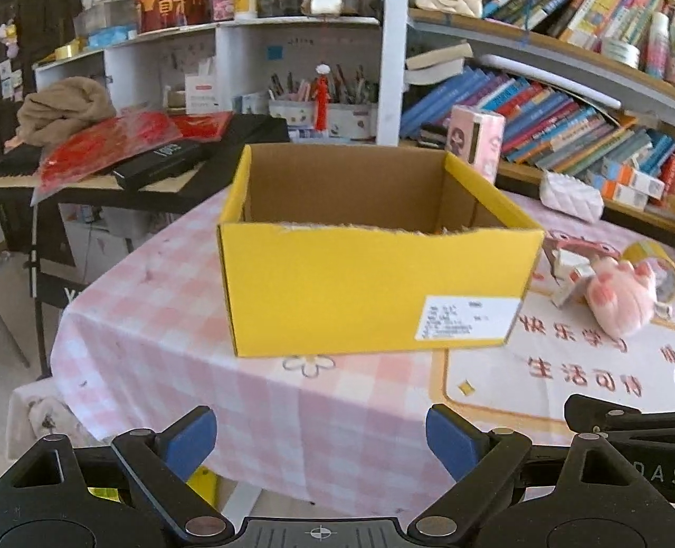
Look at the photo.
Operator: What depth does the camera see the spot at (54, 319) at?
Robot: It's roughly 1180 millimetres from the lens.
Operator: How far away does the spot at (165, 286) sit from the point where this was shot?
Robot: Close to 385 millimetres.
Operator: Which sits closer to the camera, the spot at (433, 245) or the spot at (193, 178), in this frame?
Robot: The spot at (433, 245) is closer to the camera.
Operator: in the picture how much farther away the spot at (360, 125) is than the spot at (517, 99)
Robot: 204 millimetres more distance.
Operator: What's the distance to the spot at (392, 269) from the camera position?
Robot: The camera is 274 millimetres from the spot at (392, 269).
Operator: Measure the spot at (193, 178) to the spot at (392, 269), straight line.
Robot: Close to 473 millimetres.
